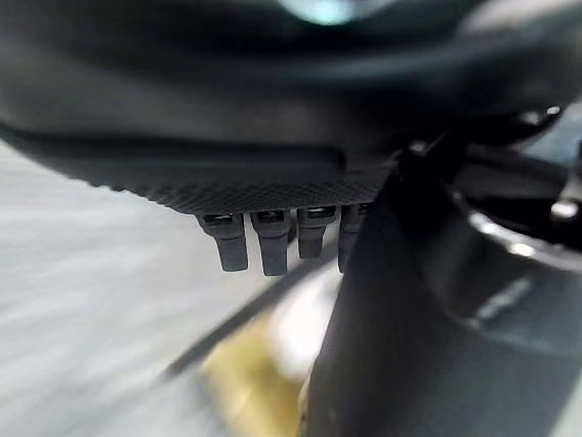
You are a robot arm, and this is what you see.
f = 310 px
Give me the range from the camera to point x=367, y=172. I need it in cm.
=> Close to 7.1 cm.
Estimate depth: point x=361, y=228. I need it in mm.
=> The depth is 72 mm.
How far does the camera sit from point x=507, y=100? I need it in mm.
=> Estimated at 54 mm.
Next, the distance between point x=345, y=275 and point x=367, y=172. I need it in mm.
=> The distance is about 25 mm.
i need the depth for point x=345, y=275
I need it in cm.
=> Its depth is about 7.5 cm.
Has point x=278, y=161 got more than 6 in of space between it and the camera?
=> nope
